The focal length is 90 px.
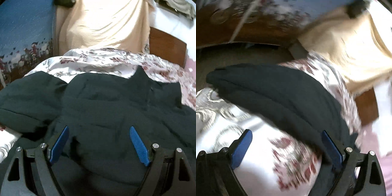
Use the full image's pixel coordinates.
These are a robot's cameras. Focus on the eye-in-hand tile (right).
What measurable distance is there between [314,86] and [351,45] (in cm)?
113.6

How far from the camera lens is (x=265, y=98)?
0.466 ft

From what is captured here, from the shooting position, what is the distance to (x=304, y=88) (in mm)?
217

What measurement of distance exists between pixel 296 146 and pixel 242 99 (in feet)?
0.350

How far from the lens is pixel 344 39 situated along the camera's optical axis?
836 mm

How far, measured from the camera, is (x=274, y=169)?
0.086m

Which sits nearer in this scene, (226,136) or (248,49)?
(226,136)

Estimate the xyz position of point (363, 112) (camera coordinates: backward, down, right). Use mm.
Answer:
(-1384, 244, 1331)

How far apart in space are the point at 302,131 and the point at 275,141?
51 millimetres

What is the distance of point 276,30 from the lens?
546 millimetres

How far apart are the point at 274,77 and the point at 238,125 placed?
0.122m

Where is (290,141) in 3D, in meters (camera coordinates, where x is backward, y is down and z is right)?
(-0.123, 0.062, -0.005)

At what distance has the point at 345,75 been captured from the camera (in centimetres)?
96.0

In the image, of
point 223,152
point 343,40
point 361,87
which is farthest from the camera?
point 361,87

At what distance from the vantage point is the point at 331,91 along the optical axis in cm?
40.2

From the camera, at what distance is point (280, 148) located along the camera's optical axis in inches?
4.16

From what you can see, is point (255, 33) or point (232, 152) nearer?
point (232, 152)

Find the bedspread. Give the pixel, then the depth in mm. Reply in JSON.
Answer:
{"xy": [213, 123], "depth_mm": 80}
